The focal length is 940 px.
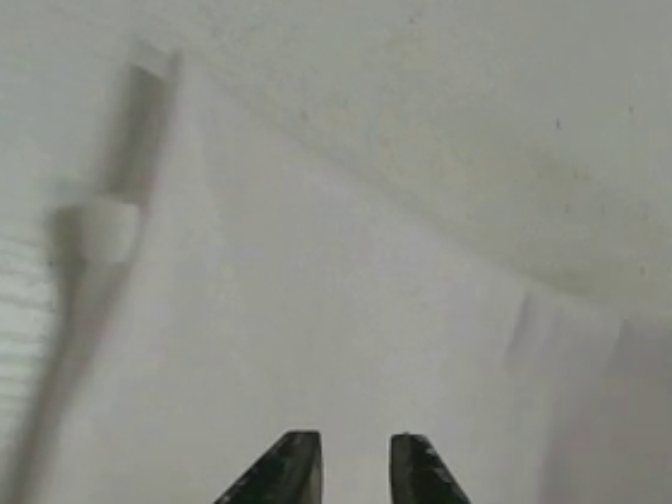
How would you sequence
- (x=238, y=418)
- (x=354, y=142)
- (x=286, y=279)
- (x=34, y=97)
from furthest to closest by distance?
(x=354, y=142) > (x=286, y=279) > (x=238, y=418) > (x=34, y=97)

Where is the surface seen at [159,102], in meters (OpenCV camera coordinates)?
(-0.051, -0.043, 0.280)

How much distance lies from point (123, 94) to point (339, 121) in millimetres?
86

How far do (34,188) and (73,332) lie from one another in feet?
0.125

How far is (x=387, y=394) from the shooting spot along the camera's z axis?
1.064ft

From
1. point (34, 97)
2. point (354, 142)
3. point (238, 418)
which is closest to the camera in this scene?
point (34, 97)

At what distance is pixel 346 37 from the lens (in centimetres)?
34.4

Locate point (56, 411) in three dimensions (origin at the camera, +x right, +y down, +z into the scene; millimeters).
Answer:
(-71, 41, 239)

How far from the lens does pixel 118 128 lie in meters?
0.269

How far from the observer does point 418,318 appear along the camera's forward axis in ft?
1.126

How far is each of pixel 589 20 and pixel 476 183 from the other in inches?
5.73

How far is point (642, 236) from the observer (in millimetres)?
481

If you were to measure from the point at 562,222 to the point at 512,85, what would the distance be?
0.215 feet

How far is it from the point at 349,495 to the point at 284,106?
13.0 cm

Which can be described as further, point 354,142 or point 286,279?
point 354,142

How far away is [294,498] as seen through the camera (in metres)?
0.113

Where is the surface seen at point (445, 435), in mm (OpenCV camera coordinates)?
(41, 68, 341)

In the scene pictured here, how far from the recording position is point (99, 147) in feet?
0.863

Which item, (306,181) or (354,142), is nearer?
(306,181)

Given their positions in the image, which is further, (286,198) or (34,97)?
(286,198)

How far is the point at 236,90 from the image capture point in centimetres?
30.2

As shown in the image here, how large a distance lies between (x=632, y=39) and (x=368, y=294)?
10.59 inches

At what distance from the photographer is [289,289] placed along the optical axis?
0.301m
